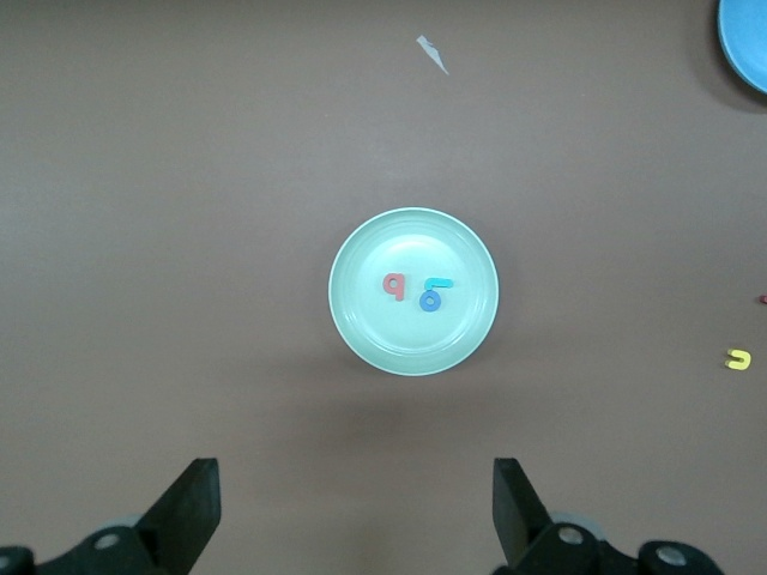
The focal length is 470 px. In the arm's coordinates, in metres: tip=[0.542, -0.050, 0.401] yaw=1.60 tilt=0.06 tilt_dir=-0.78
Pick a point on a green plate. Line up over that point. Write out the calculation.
Green plate: pixel (414, 278)
Going straight down, the gripper lands at: (394, 300)
Error right in the picture ≈ 0.025 m
Error up in the picture ≈ 0.026 m
Picture right, in the arm's axes = (cos(yaw), sin(yaw)) = (cos(1.60), sin(1.60)) = (-0.029, 1.000)
Picture up, in the arm's axes = (-sin(yaw), cos(yaw)) = (-1.000, -0.029)
Move = error right × picture right + error up × picture up = 0.025 × (-0.029, 1.000) + 0.026 × (-1.000, -0.029) = (-0.027, 0.024) m
Goal = tip + move = (0.542, -0.050) + (-0.027, 0.024) = (0.515, -0.026) m
Length of the move = √((-0.027)² + 0.024²) = 0.036 m
Lined up before moving (within 0.02 m)? 0.036 ≥ 0.02, so no
